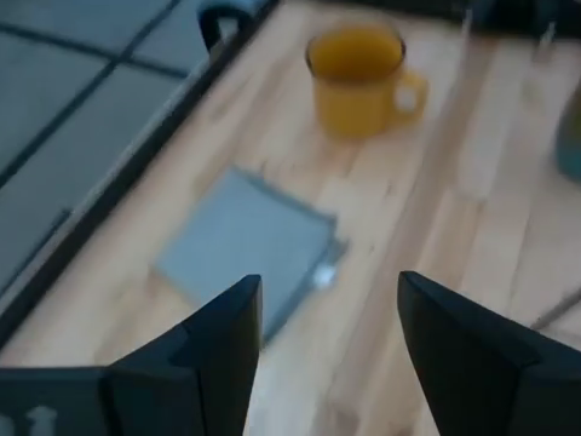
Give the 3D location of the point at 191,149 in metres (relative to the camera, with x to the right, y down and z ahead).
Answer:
(-0.133, -0.092, 0.530)

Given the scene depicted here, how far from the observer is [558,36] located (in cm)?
55.2

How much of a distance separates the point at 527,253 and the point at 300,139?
0.291 meters

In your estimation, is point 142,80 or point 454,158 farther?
point 142,80

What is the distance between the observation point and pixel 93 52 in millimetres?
2254

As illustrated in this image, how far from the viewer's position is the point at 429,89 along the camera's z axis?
53.4 cm

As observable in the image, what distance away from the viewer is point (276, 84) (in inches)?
22.70

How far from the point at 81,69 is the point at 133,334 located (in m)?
2.255

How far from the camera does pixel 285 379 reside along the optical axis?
364 millimetres

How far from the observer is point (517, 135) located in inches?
18.68

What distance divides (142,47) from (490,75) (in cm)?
216.1

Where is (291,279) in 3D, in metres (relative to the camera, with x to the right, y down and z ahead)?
(0.001, 0.062, 0.399)

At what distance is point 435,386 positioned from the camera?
8.4 centimetres

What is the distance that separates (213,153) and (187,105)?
0.325ft

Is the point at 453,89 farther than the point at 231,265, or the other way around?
the point at 453,89

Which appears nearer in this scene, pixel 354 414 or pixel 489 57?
pixel 354 414

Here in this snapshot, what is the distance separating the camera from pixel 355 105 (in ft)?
1.476
